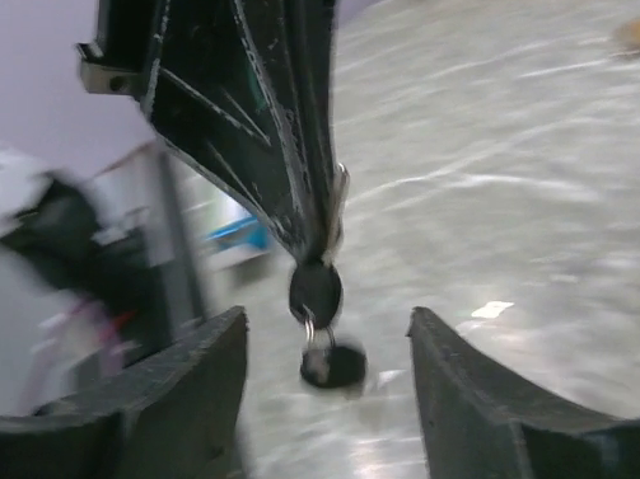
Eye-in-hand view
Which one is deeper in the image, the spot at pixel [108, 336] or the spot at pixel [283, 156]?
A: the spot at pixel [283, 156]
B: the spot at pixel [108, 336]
B: the spot at pixel [108, 336]
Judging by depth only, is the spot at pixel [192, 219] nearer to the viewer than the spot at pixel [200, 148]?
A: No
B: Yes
A: No
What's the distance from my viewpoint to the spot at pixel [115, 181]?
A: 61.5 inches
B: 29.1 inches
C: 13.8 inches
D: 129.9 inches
B: 29.1 inches
